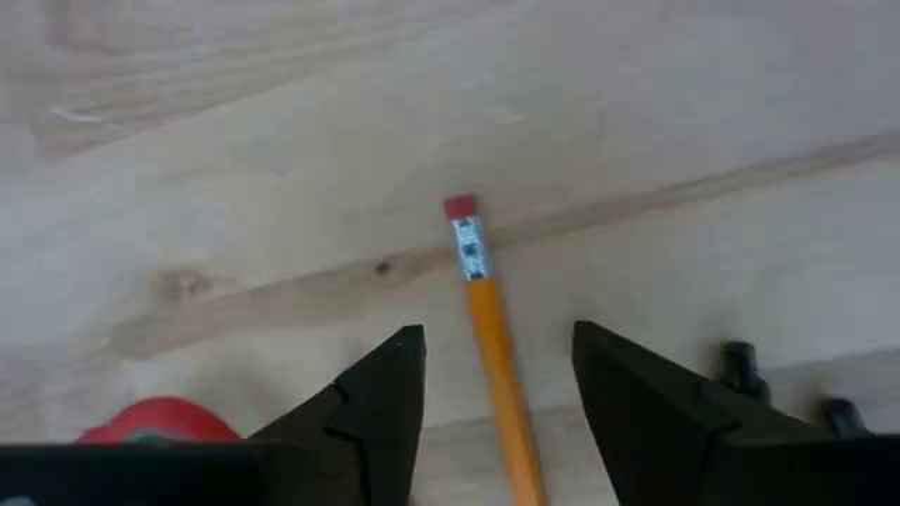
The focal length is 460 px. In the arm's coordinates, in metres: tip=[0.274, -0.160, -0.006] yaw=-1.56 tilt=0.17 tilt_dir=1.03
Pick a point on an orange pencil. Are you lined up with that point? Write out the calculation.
Orange pencil: pixel (485, 302)
Going straight down, the gripper lands at: (495, 337)
Offset right in the image: about -0.003 m
Offset up in the image: about 0.009 m
Image right, in the arm's axes = (cos(yaw), sin(yaw)) = (cos(-1.56), sin(-1.56)) = (0.011, -1.000)
Image up, in the arm's axes = (-sin(yaw), cos(yaw)) = (1.000, 0.011)
Move = offset right * image right + offset up * image up = -0.003 * (0.011, -1.000) + 0.009 * (1.000, 0.011) = (0.009, 0.003) m
New position = tip + move = (0.274, -0.160) + (0.009, 0.003) = (0.283, -0.157) m
Length of the move = sqrt(0.009^2 + 0.003^2) = 0.009 m
Lined up (within 0.02 m)? 0.009 < 0.02, so yes
